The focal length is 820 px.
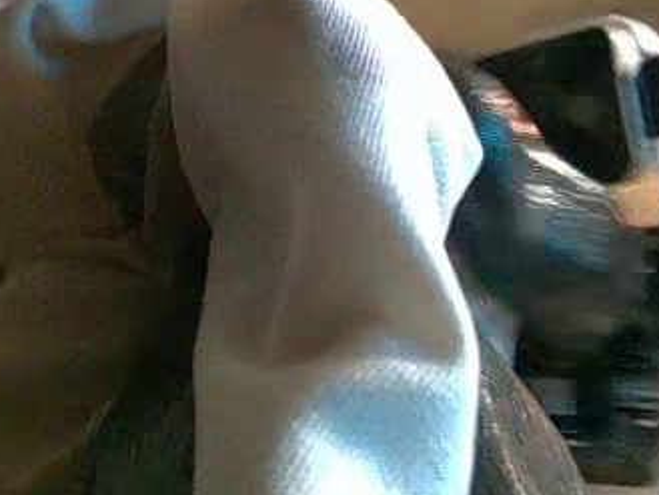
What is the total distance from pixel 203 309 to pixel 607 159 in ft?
0.506

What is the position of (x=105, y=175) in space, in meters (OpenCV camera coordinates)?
(-0.025, -0.008, 0.089)

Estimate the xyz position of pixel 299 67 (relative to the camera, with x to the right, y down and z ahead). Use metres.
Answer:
(-0.002, -0.014, 0.065)

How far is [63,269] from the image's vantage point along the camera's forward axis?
87 mm

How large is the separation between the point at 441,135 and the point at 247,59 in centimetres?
1.8

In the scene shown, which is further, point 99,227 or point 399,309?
point 99,227

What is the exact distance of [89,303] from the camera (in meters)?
0.085

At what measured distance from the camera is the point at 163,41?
0.278 feet

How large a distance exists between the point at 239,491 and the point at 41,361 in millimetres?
34

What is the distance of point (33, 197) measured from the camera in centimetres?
8.9

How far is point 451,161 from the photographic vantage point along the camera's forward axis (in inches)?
2.81

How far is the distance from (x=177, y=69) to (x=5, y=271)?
0.107ft

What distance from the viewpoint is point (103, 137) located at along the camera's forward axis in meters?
0.088

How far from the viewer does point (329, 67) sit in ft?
0.211

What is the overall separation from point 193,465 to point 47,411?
25 millimetres

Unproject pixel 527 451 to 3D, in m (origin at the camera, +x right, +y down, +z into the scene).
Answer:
(0.015, 0.016, 0.068)

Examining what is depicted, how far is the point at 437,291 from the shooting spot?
0.062 m

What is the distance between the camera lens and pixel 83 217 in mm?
90

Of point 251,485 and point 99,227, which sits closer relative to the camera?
point 251,485
